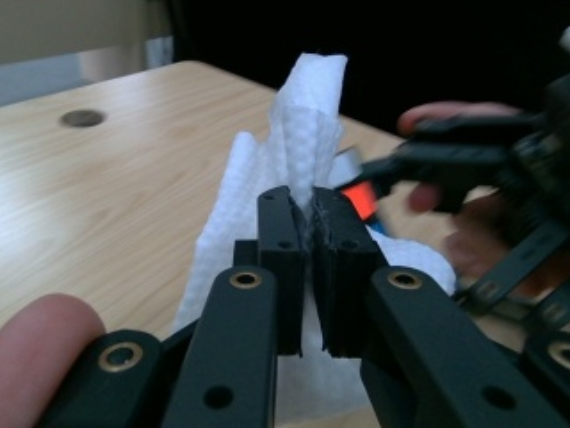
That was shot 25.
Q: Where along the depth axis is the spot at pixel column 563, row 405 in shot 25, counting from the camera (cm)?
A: about 5.5 cm
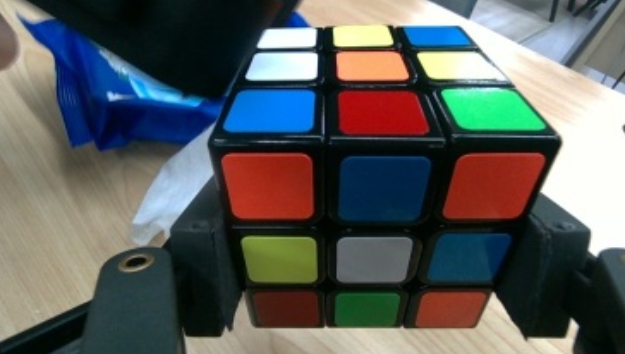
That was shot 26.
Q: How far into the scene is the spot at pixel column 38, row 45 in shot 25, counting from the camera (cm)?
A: about 143.1 cm
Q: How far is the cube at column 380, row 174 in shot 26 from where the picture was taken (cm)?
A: about 6.5 cm
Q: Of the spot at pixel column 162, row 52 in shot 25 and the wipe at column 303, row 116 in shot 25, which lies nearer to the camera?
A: the wipe at column 303, row 116 in shot 25
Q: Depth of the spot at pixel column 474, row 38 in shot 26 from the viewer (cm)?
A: about 44.9 cm
